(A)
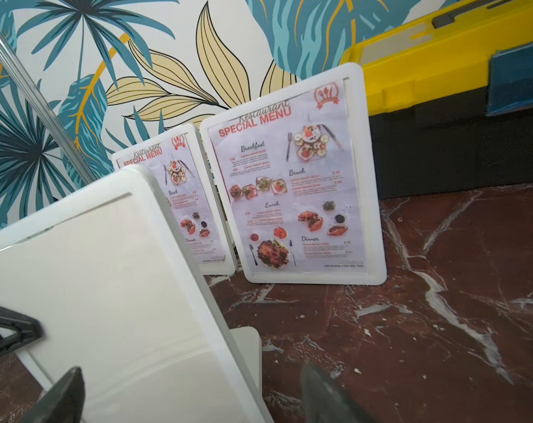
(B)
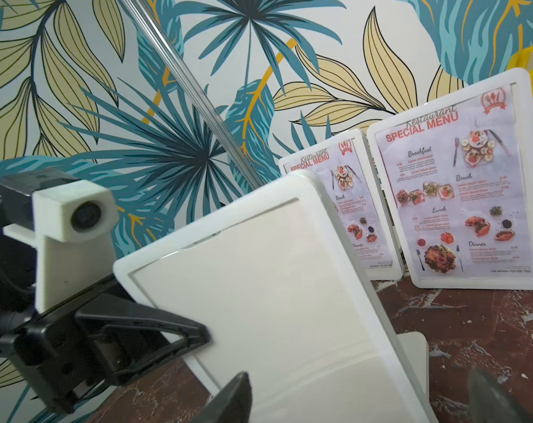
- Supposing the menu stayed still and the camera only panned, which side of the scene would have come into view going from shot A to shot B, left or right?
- left
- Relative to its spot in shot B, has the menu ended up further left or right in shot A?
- left
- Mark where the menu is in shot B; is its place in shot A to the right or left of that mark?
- left
